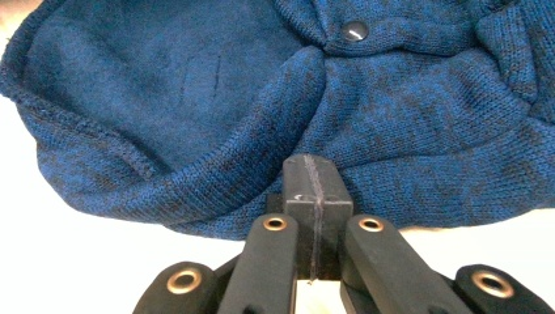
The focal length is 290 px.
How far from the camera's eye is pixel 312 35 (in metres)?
0.139

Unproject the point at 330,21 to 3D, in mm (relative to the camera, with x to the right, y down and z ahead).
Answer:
(26, -66, 137)

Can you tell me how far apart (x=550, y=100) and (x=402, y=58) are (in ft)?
0.191

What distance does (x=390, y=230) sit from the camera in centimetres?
6.6

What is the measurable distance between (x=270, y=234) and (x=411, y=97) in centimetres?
7.6

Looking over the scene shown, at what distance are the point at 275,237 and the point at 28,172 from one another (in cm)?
15.2

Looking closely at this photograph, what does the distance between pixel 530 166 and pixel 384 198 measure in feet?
0.210

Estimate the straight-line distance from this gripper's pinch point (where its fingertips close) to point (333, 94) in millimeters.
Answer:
38

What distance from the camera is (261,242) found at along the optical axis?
0.208 ft

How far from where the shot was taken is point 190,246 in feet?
0.321

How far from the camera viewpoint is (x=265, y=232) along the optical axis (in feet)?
0.219

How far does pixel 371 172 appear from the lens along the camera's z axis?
94 mm

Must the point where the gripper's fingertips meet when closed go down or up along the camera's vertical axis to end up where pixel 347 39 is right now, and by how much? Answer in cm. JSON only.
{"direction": "up", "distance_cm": 6.1}

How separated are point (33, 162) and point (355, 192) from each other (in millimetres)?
163

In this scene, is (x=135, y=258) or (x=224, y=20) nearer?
(x=135, y=258)

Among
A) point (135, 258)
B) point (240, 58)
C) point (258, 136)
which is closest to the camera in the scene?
point (258, 136)

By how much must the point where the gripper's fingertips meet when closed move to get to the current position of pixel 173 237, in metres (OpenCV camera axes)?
(-0.052, 0.027, 0.005)

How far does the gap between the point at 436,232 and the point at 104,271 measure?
0.442ft

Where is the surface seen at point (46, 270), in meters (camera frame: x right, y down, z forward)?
(-0.099, 0.048, 0.121)

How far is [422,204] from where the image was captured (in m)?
0.106

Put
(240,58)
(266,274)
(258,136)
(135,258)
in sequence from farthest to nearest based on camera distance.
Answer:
1. (240,58)
2. (135,258)
3. (258,136)
4. (266,274)

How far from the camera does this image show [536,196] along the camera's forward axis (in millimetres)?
107

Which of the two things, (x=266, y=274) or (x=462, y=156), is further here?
(x=462, y=156)

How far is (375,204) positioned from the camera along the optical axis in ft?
0.297

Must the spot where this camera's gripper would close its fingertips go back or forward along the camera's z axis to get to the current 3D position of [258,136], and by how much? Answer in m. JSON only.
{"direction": "back", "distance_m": 0.018}

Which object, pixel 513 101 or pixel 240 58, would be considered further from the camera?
pixel 240 58

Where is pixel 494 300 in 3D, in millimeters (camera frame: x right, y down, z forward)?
(40, 26, 52)
